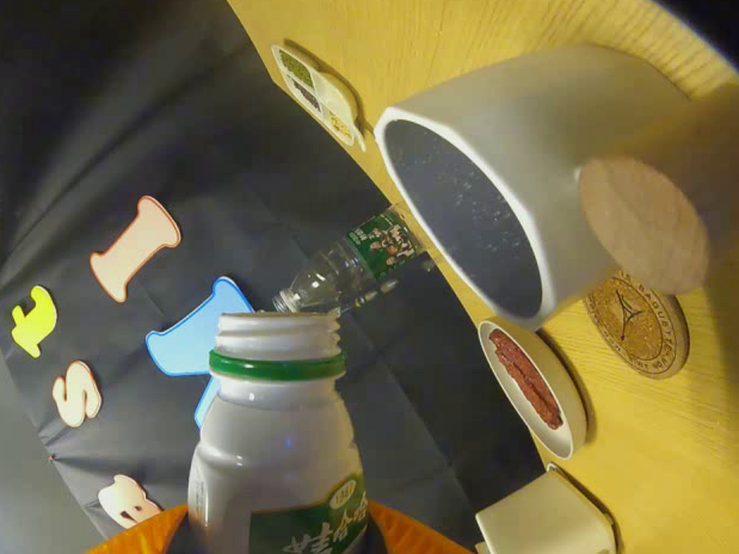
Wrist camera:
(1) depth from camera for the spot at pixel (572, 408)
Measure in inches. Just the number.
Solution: 11.1
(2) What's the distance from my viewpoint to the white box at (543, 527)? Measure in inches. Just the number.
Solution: 14.7
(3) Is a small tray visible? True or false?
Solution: True
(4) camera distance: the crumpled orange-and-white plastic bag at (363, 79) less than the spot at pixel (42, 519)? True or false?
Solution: No crumpled orange-and-white plastic bag in this image
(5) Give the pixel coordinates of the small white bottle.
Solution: (277, 491)
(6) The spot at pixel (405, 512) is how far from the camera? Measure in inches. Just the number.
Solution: 27.6
